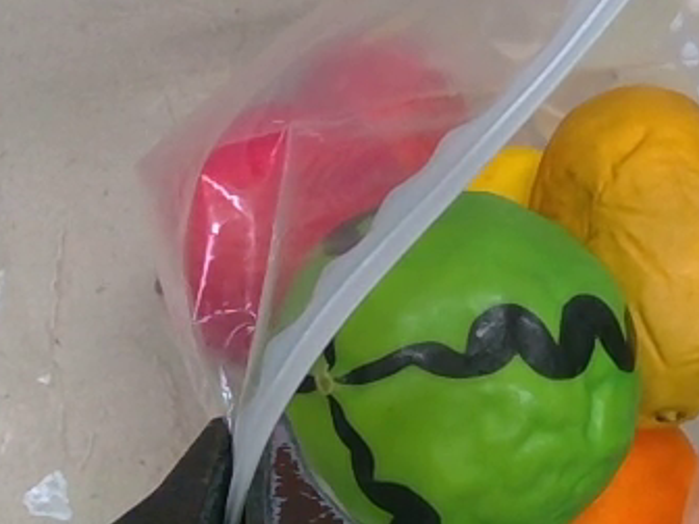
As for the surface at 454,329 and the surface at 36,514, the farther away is the surface at 36,514.
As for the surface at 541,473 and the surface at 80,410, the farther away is the surface at 80,410.
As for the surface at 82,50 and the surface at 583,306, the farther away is the surface at 82,50.
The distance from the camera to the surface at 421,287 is 166 millimeters.
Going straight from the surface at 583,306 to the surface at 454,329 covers 26 millimeters.
